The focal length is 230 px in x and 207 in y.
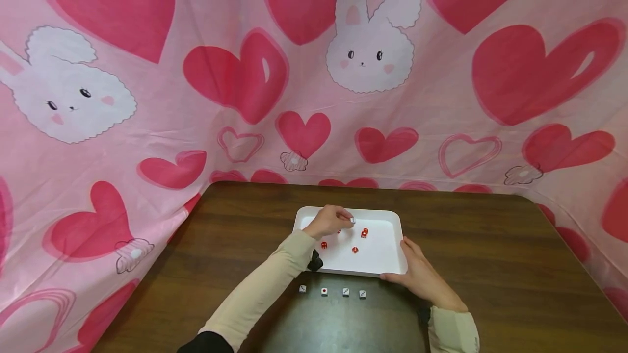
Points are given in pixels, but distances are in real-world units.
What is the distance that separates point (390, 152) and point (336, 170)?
165mm

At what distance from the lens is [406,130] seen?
549mm

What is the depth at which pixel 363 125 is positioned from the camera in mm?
542

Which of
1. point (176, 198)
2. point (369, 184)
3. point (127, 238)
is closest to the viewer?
point (127, 238)

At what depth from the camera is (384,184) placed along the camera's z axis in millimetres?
698

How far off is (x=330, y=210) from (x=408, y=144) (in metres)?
0.277

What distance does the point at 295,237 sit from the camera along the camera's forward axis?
0.435 m

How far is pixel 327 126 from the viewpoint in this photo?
0.575 m

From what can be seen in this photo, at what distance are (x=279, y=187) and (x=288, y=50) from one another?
464 mm

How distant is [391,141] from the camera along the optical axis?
1.886 feet

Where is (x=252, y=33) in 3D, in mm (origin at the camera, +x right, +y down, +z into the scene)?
(-120, -305, 440)

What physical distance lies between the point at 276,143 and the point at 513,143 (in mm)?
606

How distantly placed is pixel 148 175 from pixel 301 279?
447 mm

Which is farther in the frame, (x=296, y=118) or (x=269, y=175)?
(x=269, y=175)

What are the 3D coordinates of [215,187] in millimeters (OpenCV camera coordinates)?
(-346, 45, 793)

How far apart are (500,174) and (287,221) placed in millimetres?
604

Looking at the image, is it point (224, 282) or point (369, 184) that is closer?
point (224, 282)

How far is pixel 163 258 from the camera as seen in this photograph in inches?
23.31

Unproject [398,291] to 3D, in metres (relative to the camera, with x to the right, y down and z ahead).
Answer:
(0.180, 0.277, 0.490)

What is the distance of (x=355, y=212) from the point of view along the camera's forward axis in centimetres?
62.0

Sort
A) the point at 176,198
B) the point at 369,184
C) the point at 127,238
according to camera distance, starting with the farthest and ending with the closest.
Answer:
the point at 369,184, the point at 176,198, the point at 127,238

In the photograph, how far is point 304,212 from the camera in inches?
24.35
